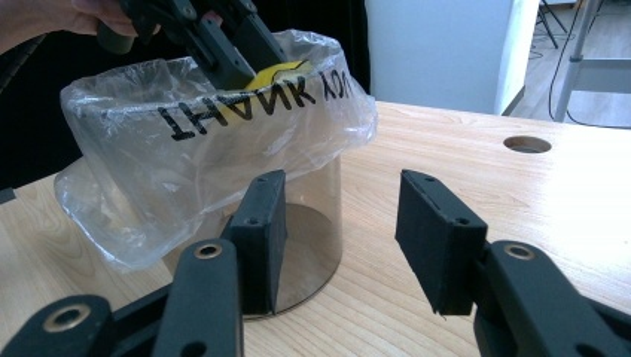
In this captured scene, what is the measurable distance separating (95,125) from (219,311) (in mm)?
137

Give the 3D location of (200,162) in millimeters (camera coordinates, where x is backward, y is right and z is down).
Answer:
(-152, -54, -7)

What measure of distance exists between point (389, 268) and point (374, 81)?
6.019 feet

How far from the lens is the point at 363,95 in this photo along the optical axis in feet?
0.66

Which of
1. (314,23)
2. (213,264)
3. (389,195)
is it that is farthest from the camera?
(314,23)

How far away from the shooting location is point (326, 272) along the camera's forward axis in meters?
0.24

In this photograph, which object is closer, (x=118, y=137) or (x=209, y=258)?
(x=209, y=258)

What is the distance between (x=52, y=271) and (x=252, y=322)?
0.21 m

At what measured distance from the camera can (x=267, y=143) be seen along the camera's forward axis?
0.16 metres

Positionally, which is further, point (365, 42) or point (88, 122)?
point (365, 42)

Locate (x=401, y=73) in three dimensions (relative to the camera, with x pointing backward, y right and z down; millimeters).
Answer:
(-1824, 487, -591)

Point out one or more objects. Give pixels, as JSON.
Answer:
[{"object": "see-through round container", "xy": [313, 223]}]

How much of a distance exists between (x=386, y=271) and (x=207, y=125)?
17.4 centimetres

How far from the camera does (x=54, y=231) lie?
0.35 metres

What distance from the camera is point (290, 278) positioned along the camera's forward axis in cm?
21.7

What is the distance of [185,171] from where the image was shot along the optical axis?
0.501 feet

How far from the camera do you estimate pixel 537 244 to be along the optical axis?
25.1 centimetres

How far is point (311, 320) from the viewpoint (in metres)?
0.22
